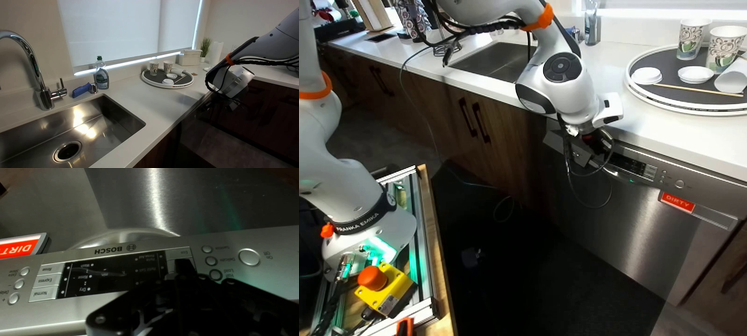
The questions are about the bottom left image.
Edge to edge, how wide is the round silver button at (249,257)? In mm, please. 23
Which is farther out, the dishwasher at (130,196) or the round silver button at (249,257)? dishwasher
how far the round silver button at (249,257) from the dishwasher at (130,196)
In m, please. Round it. 0.24
